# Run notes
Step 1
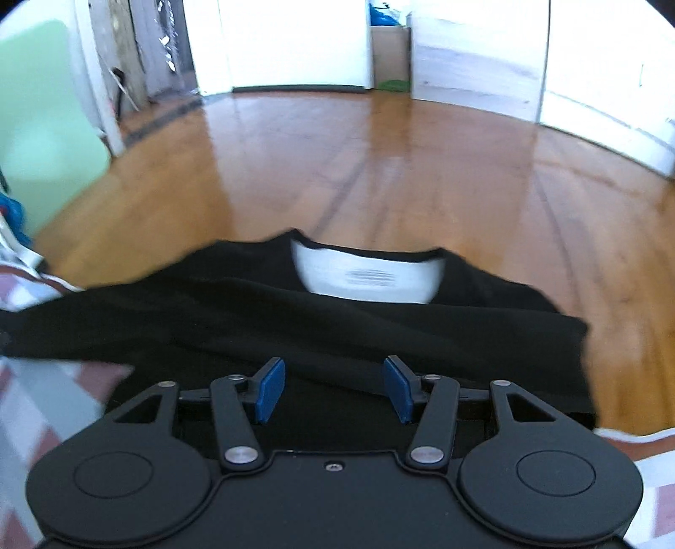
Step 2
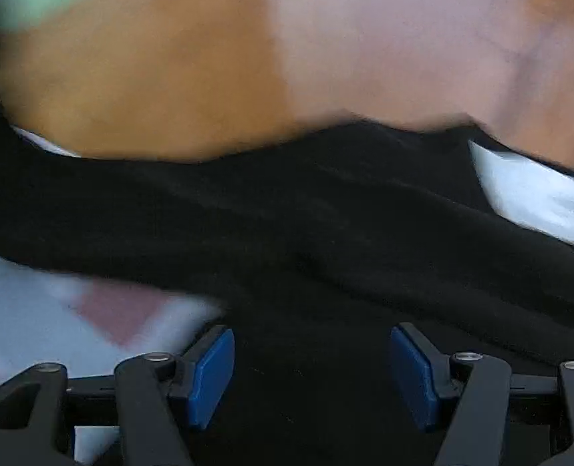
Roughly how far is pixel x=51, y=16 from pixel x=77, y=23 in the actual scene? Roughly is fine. roughly 4 inches
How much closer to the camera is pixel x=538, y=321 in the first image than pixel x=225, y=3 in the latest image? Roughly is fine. 13 inches
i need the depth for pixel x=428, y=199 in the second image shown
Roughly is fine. roughly 12 inches
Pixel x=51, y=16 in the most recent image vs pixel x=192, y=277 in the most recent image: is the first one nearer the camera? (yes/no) no
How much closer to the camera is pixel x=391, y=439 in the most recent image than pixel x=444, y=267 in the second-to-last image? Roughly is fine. 4 inches
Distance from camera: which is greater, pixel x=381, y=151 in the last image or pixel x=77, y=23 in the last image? pixel x=77, y=23 in the last image
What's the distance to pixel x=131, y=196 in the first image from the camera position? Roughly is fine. roughly 22 inches
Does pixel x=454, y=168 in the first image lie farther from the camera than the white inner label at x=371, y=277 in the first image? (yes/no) yes
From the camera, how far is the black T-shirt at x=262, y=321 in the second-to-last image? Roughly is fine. roughly 11 inches
